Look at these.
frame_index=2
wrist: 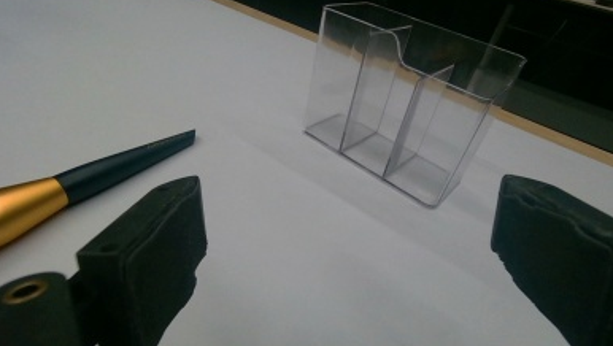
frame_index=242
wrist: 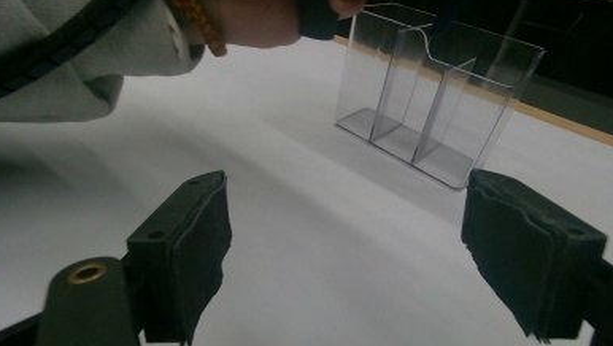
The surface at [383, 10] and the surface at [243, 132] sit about 15.4 cm from each other.
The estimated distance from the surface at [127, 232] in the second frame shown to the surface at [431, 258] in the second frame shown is 17.5 cm.
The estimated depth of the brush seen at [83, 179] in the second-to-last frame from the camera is 19.2 cm.
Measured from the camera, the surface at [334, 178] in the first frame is 25.2 cm away.
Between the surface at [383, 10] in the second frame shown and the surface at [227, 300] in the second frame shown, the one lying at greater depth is the surface at [383, 10] in the second frame shown.
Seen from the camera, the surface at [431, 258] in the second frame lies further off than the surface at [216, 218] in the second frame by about 12.0 cm.
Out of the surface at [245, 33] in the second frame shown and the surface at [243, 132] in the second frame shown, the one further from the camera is the surface at [243, 132] in the second frame shown.
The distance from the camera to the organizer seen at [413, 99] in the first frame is 21.0 cm.
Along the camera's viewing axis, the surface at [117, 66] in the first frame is 33.4 cm out.
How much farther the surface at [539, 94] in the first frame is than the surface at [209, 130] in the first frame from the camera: 124.9 cm.
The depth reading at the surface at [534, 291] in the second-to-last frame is 7.7 cm.
